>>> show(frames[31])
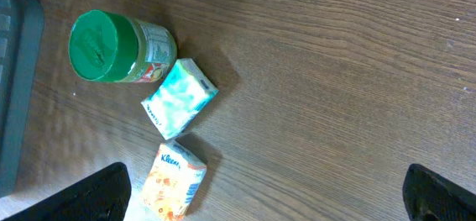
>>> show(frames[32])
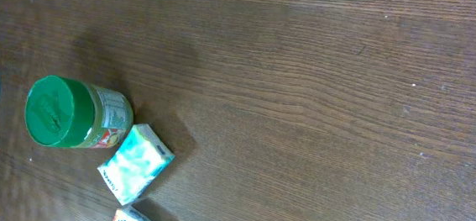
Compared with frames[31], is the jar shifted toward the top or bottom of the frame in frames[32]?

bottom

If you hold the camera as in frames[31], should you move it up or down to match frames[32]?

up

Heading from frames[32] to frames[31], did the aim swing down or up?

down

